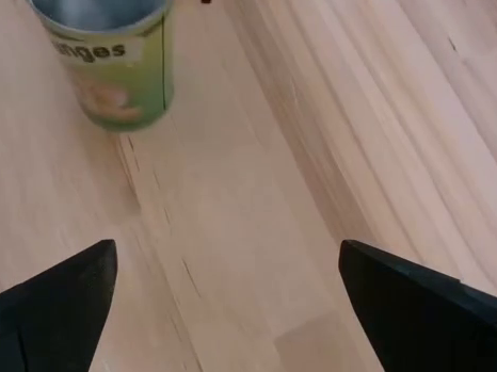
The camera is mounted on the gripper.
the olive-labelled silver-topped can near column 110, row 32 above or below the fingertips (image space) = above
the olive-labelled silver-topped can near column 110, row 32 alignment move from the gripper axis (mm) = left: 49, then up: 68
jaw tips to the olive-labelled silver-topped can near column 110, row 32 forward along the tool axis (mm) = 65
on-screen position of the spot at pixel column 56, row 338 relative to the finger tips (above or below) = below
